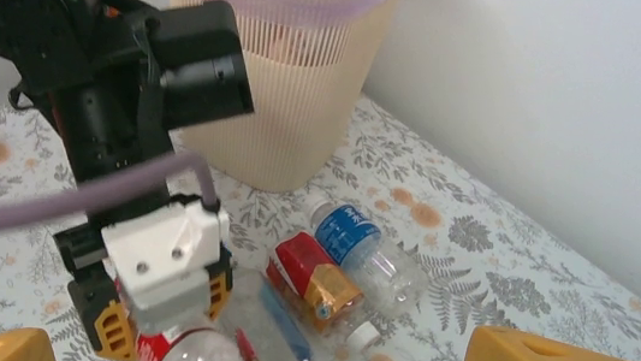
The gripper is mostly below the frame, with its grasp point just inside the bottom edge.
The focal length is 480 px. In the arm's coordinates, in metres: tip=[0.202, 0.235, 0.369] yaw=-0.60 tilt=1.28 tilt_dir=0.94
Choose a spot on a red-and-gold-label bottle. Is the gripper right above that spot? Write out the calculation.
Red-and-gold-label bottle: pixel (315, 288)
Spot straight below the gripper: below the picture
Gap right in the picture: about 0.091 m
Gap up in the picture: about 0.218 m
Picture right, in the arm's axes = (cos(yaw), sin(yaw)) = (cos(-0.60), sin(-0.60)) = (0.825, -0.565)
Picture up, in the arm's axes = (-sin(yaw), cos(yaw)) = (0.565, 0.825)
Move = gap right * picture right + gap up * picture up = 0.091 * (0.825, -0.565) + 0.218 * (0.565, 0.825) = (0.198, 0.128) m
Target = tip + move = (0.202, 0.235) + (0.198, 0.128) = (0.400, 0.363) m
Distance to move = sqrt(0.198^2 + 0.128^2) = 0.236 m
Lined up (within 0.02 m)? 0.236 >= 0.02, so no
